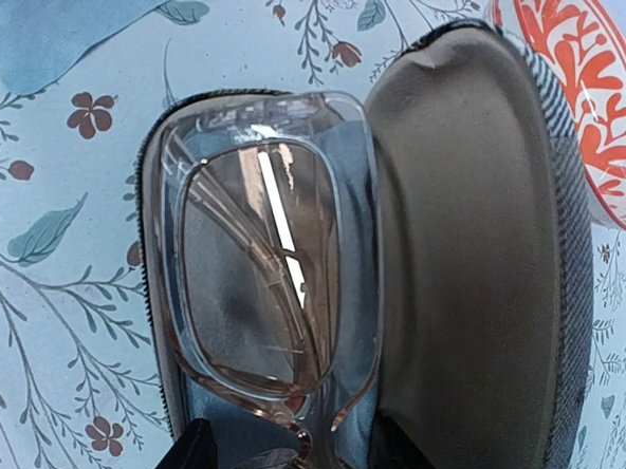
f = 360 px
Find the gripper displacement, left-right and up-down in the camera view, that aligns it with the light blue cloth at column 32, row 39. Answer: Left by 3.7 inches, up by 4.6 inches.
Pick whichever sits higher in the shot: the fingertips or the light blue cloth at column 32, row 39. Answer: The light blue cloth at column 32, row 39.
